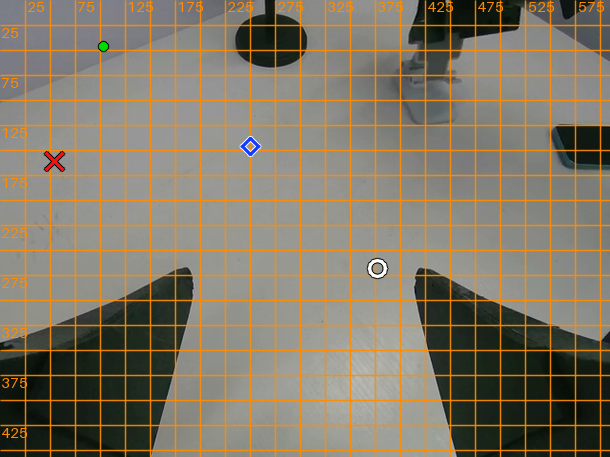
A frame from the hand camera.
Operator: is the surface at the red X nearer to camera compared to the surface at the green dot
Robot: Yes
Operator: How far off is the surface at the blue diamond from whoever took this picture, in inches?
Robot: That's 19.2 inches.
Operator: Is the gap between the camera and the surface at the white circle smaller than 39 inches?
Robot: Yes
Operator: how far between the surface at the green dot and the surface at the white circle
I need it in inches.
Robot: Around 19.9 inches.
